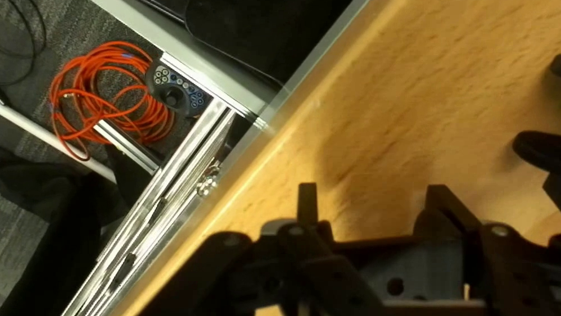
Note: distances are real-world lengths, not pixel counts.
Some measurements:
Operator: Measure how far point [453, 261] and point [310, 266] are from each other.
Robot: 5.2 cm
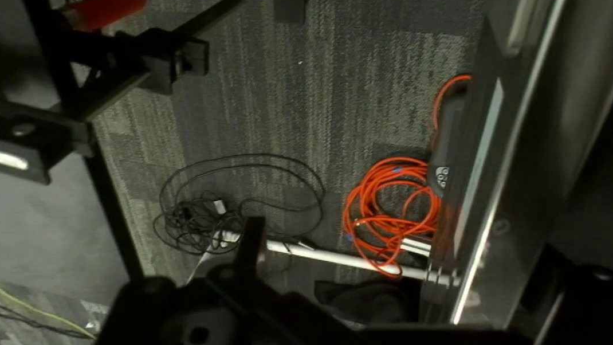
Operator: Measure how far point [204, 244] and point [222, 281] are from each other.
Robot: 147.4 cm
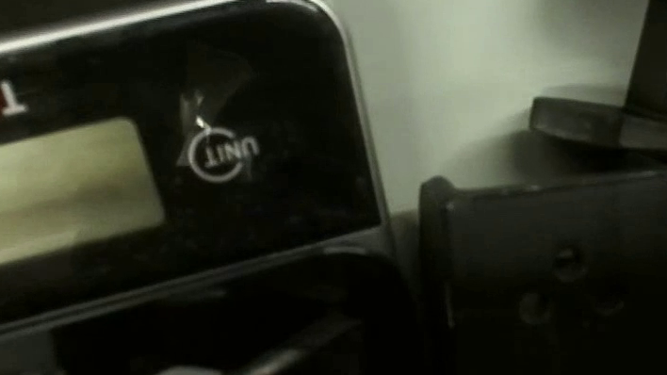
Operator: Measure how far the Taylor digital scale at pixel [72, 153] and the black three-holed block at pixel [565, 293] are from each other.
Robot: 9.5 cm
